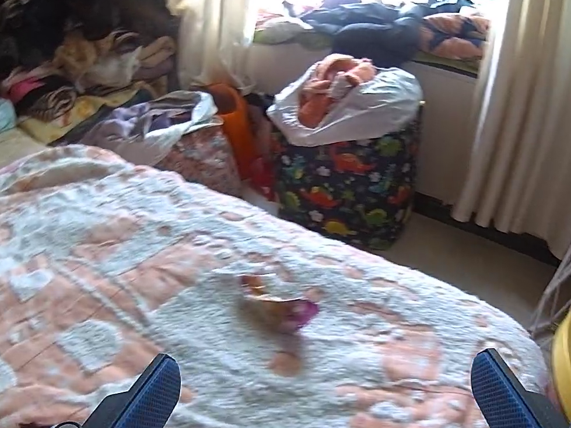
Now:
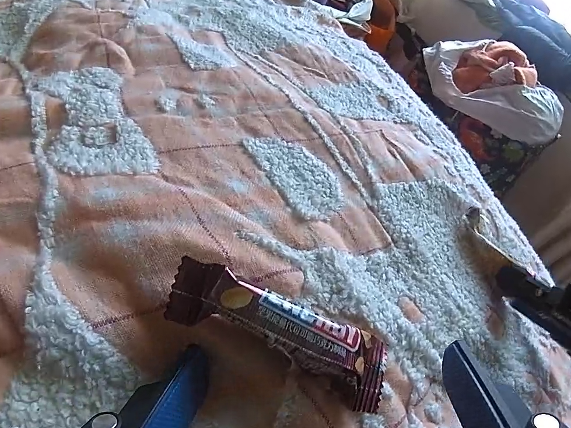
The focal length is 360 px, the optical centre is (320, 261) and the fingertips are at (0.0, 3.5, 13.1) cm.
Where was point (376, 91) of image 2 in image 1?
[157, 225]
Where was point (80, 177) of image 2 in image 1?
out of view
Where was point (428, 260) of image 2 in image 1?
[199, 348]
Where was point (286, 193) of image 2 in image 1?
[81, 361]
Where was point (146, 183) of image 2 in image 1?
[10, 393]
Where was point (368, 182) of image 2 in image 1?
[140, 317]
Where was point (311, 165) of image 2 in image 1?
[97, 330]
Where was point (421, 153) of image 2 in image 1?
[192, 259]
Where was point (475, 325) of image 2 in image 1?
[251, 377]
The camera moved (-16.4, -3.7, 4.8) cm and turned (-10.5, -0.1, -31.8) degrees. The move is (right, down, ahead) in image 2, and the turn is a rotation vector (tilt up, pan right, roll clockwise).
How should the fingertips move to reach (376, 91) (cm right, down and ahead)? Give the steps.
Match in image 1: (157, 225)
Lens distortion: too large to triangulate
Depth: about 29.8 cm
Right of the camera: about 5.1 cm
Down from the camera: about -15.4 cm
Offset = (right, down, depth) - fingertips = (5.1, -15.4, 29.8) - (0.0, 3.5, 13.1) = (5.1, -18.9, 16.7) cm
Would closing now pinch that exact spot? no
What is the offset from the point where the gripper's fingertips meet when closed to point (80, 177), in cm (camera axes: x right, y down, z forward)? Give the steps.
Match in image 1: out of view, so can't triangulate
Depth: about 11.6 cm
Right of the camera: about -9.4 cm
Down from the camera: about -3.3 cm
Offset = (right, down, depth) - fingertips = (-9.4, -3.3, 11.6) - (0.0, 3.5, 13.1) = (-9.4, -6.8, -1.5) cm
Would closing now pinch that exact spot? no
